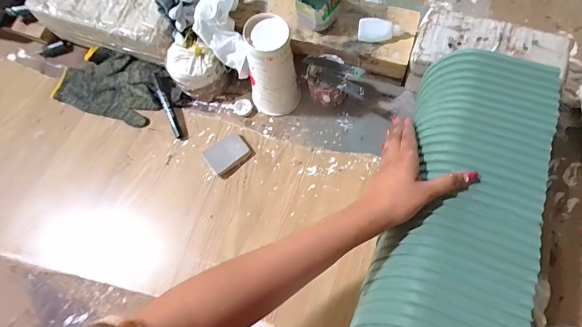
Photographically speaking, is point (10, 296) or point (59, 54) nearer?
point (10, 296)

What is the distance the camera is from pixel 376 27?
559 mm

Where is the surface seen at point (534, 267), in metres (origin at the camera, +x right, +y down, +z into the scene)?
(0.273, 0.117, 0.369)

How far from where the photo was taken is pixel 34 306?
0.568 m

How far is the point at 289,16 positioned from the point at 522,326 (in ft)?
1.824

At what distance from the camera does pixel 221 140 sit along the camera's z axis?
62.7cm

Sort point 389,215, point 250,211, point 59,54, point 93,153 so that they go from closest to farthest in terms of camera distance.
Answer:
point 389,215
point 250,211
point 93,153
point 59,54

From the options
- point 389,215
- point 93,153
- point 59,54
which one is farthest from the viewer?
point 59,54

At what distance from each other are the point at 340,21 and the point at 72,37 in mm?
481

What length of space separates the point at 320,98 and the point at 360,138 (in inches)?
3.83

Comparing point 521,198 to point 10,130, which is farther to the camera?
point 10,130

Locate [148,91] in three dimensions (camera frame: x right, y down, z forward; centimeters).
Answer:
(-25.0, -12.9, 65.8)

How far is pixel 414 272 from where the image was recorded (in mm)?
405

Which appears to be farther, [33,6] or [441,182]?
[33,6]

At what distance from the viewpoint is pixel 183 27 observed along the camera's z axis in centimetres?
55.6

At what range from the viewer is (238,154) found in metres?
0.604

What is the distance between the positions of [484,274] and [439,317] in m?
0.071

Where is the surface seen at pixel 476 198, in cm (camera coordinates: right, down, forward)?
(22.4, 4.2, 40.4)

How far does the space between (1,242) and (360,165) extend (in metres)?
0.627

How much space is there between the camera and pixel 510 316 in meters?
0.362

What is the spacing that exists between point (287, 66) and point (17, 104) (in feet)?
1.634

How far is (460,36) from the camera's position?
522 millimetres

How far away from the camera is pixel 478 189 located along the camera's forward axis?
0.405 m
